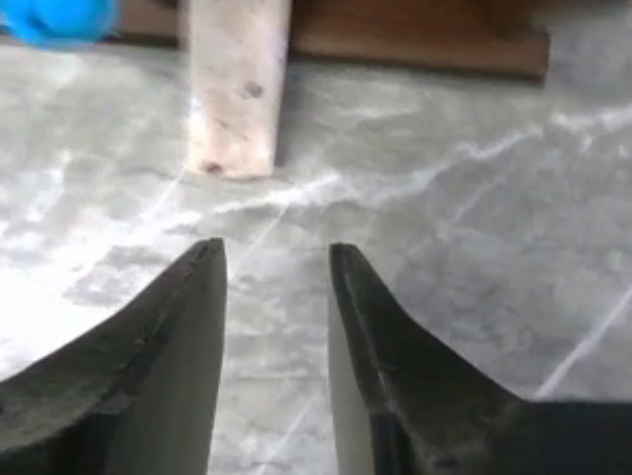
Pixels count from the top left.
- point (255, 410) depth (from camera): 215 mm.
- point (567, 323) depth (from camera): 212 mm.
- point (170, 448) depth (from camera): 102 mm.
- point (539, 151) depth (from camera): 205 mm.
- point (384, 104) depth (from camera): 203 mm.
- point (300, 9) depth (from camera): 180 mm.
